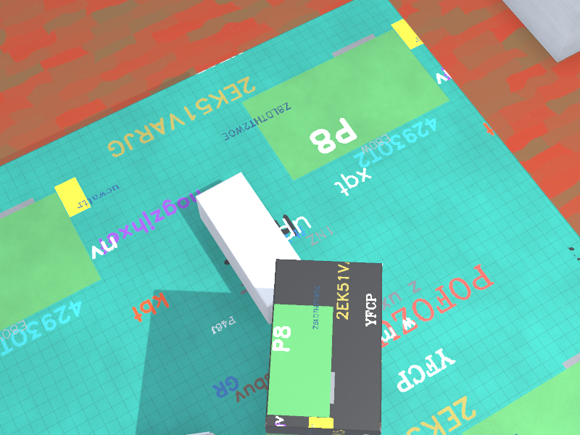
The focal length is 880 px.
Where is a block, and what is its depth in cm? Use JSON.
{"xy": [246, 237], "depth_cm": 65.3}
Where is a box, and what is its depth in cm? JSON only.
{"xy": [325, 349], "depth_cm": 48.1}
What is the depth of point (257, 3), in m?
1.684
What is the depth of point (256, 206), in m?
0.664
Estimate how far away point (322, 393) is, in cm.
47.0
